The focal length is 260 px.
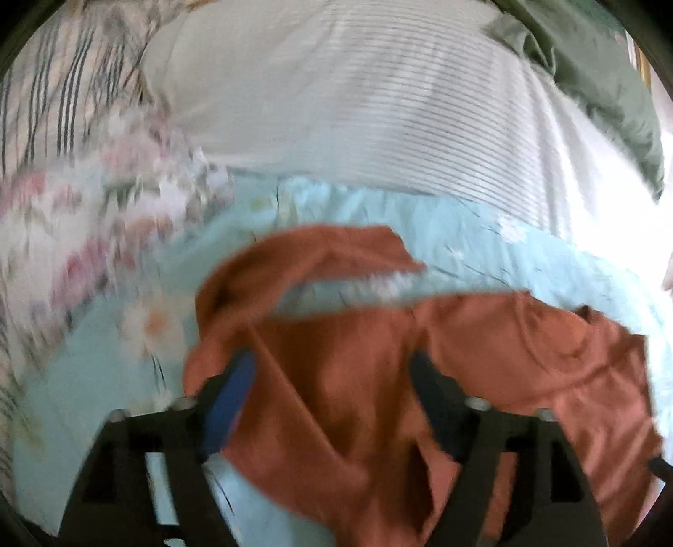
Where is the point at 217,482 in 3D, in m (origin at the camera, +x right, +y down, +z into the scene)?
(-0.081, 0.141, 0.129)

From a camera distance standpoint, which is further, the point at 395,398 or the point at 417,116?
the point at 417,116

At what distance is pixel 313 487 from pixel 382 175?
381 mm

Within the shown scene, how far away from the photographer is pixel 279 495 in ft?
0.405

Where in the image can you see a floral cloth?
(105, 202)

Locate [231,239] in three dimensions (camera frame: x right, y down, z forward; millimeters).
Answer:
(-121, -52, 295)

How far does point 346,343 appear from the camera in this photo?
8.32 inches

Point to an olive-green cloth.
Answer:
[610, 84]

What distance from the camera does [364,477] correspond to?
135 mm

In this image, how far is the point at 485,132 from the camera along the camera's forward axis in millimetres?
280

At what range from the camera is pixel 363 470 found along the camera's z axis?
5.51 inches

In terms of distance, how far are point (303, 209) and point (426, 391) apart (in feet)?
0.960

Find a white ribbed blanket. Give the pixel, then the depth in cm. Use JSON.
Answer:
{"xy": [358, 105], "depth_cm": 29.3}

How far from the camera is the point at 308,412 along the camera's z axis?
166mm

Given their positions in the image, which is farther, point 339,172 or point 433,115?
point 339,172

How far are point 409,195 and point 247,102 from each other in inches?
11.30

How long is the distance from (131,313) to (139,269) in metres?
0.067

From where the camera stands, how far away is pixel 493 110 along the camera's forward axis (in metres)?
0.254

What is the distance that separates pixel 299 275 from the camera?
0.198 m

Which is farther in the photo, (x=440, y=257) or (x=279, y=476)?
(x=440, y=257)
